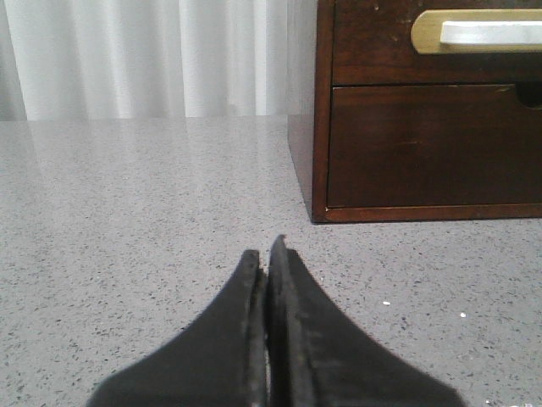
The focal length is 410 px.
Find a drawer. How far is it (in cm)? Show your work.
Location: (435, 144)
Edges: (433, 86), (435, 205)
Apparent size = sqrt((435 - 433)**2 + (205 - 86)**2) = 119 px
Real size ~ 9.9 cm
Distance from the camera = focal length * real size / apparent size = 410 * 9.9 / 119 = 34.1 cm
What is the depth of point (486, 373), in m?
0.206
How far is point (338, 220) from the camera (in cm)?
35.0
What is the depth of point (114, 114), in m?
0.750
